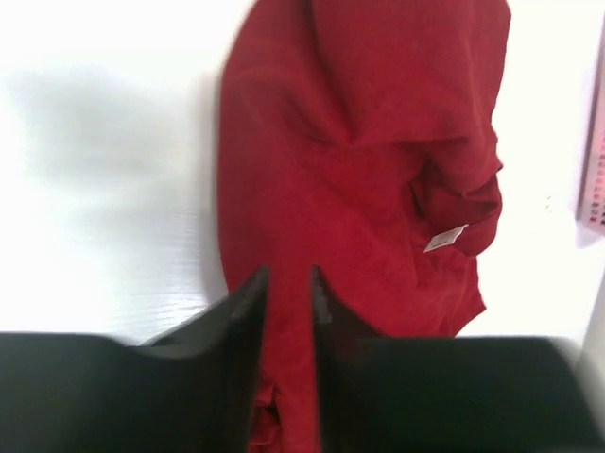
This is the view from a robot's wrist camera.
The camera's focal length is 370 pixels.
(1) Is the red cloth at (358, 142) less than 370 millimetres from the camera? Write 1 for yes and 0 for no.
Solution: 1
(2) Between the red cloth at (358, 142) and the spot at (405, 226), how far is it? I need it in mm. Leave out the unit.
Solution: 85
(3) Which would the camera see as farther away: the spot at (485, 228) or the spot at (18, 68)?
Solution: spot at (485, 228)
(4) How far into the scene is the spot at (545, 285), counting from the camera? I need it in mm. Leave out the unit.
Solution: 500
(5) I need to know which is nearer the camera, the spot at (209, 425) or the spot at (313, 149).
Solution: spot at (209, 425)
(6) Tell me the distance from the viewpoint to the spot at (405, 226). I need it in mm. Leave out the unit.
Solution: 255
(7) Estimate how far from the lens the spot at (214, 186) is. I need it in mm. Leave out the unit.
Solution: 199
